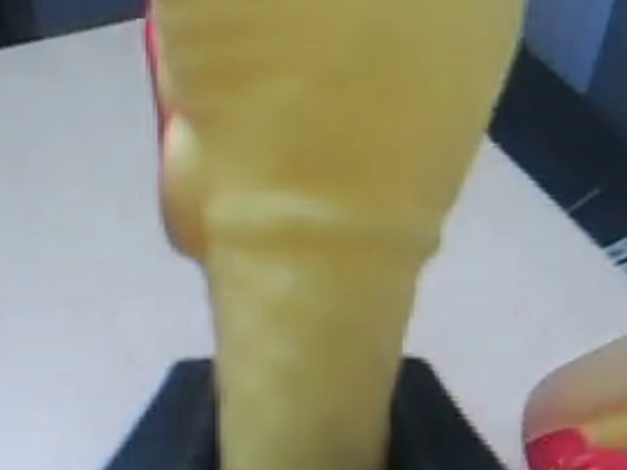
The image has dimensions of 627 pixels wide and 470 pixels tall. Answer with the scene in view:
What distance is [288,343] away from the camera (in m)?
0.10

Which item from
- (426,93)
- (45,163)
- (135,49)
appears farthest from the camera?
(135,49)

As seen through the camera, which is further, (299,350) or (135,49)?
(135,49)

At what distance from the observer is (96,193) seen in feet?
2.57

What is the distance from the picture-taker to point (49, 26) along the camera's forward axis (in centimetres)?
166.0

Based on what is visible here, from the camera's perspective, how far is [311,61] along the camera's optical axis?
9.4 cm

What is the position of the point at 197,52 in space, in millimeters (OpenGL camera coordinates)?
(-10, 16, -98)

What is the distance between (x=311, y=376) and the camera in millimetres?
96

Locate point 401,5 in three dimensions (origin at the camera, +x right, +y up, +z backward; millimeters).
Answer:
(7, 19, -93)

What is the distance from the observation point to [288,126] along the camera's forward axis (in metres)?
0.10

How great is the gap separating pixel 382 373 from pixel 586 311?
674mm

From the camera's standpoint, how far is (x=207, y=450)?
99mm

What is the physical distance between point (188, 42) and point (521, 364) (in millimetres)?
640

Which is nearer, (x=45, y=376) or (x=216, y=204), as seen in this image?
(x=216, y=204)

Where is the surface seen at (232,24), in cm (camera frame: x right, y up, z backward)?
(-0.7, 1.8, -9.5)

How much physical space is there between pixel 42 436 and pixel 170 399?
0.56 meters

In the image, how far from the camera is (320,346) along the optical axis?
0.316ft

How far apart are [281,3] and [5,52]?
2.743 ft

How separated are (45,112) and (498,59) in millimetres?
771

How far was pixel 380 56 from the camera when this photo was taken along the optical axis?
3.69 inches

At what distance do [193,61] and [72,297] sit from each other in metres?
0.64

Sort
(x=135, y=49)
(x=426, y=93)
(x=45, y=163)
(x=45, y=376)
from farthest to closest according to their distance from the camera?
(x=135, y=49) > (x=45, y=163) > (x=45, y=376) > (x=426, y=93)

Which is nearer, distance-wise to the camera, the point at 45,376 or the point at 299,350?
the point at 299,350
